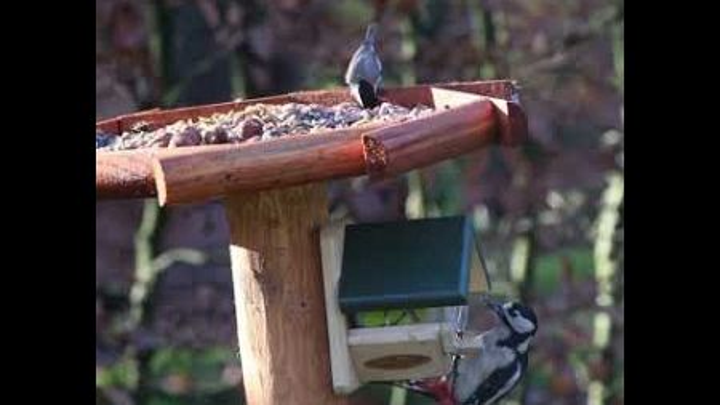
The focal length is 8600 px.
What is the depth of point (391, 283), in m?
12.31
